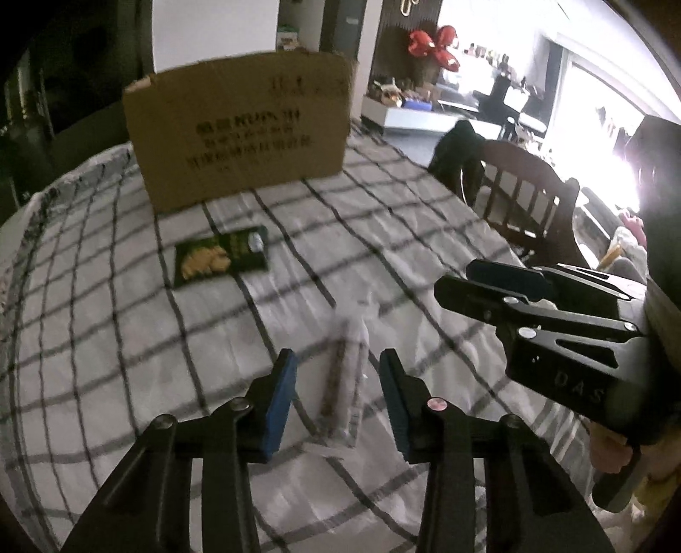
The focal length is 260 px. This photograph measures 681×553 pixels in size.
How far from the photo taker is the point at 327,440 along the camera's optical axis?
0.422 feet

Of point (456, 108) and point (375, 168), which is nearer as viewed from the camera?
point (375, 168)

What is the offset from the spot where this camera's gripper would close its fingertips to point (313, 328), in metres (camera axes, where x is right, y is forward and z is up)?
(-0.017, 0.053, 0.007)

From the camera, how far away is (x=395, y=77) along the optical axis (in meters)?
1.851

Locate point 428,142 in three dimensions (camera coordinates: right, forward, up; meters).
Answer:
(0.944, 2.285, 1.516)

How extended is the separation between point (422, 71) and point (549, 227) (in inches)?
91.11

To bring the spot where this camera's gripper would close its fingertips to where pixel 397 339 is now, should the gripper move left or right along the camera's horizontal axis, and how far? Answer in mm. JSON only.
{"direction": "right", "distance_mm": 44}

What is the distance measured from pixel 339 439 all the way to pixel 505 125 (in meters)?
3.842

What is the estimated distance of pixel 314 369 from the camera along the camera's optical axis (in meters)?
0.166

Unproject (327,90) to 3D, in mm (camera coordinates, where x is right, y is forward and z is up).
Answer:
(-10, 203, 195)

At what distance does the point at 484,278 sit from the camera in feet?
0.474

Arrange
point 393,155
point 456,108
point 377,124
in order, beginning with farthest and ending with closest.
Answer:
point 456,108 → point 377,124 → point 393,155

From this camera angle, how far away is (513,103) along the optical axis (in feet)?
7.007

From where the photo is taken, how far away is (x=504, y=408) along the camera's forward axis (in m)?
0.157

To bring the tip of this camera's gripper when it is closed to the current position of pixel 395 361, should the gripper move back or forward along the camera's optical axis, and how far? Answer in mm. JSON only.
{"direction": "back", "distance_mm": 27}

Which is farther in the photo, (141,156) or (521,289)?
(141,156)

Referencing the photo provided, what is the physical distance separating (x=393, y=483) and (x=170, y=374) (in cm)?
16.3

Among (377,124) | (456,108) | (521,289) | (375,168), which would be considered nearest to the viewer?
(521,289)

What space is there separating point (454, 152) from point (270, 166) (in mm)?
331

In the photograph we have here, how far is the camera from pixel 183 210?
0.243m

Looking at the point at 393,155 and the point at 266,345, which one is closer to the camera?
the point at 266,345

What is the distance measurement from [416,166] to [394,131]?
6.907 feet

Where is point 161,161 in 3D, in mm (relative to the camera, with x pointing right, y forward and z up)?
(-169, 188, 124)

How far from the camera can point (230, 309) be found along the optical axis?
18.3 centimetres

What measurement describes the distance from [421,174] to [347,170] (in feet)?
0.348

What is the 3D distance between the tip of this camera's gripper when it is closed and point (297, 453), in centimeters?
6.7

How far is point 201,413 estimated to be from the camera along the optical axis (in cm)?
13.7
